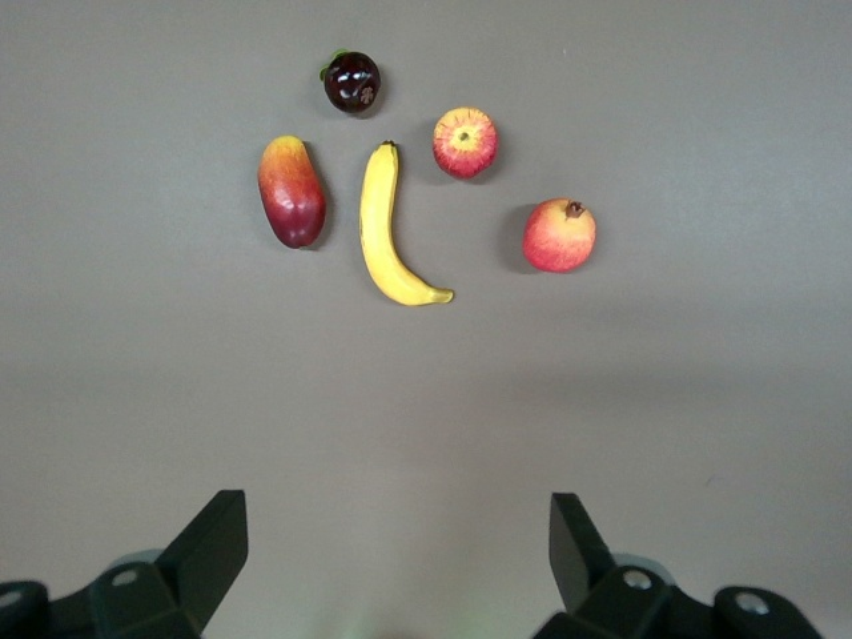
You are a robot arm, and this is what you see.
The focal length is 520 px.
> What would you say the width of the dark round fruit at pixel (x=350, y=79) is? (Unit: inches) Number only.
2.3
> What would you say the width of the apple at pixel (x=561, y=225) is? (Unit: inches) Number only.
2.8
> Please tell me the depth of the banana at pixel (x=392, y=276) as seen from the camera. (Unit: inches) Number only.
22.9
